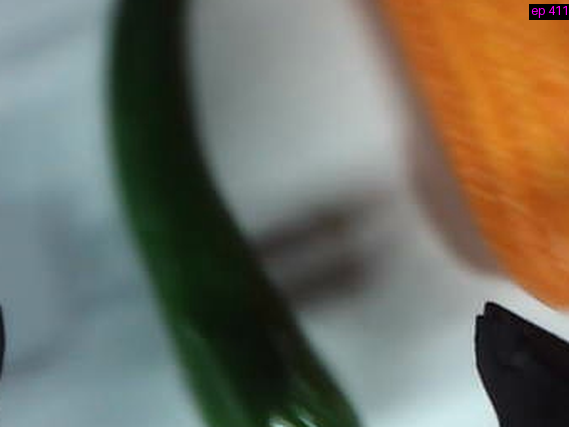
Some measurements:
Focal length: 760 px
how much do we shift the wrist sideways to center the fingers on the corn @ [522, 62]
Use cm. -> Right: 5.7 centimetres
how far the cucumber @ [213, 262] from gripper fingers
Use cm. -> 2.7 centimetres
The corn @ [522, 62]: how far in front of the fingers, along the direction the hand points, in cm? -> 3.9 centimetres
